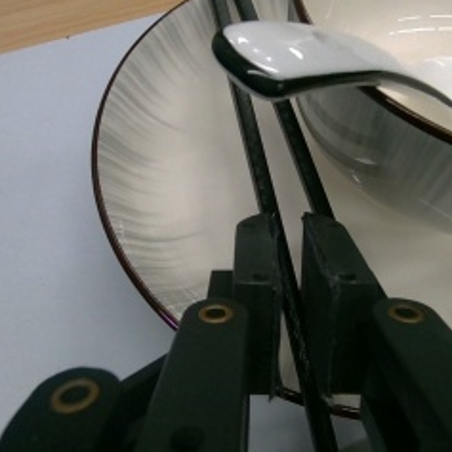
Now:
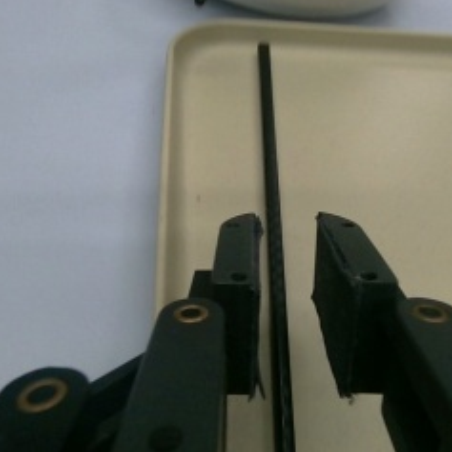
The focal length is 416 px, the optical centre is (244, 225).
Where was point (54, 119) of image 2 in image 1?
out of view
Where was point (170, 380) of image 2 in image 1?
on the gripper
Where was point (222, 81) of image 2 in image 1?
out of view
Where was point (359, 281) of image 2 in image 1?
on the gripper
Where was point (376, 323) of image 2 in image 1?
on the gripper
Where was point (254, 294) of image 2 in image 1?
on the gripper
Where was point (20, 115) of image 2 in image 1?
out of view
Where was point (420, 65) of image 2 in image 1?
out of view
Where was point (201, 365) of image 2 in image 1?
on the gripper
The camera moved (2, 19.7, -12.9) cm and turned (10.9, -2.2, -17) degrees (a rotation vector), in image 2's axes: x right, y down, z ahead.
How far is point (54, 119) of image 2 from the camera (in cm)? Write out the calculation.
Match in image 1: out of view, so can't triangulate
Depth by eye: about 17.3 cm
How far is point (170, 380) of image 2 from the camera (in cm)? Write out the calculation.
Match in image 1: it moves with the camera, so can't triangulate
Depth by eye: about 5.2 cm
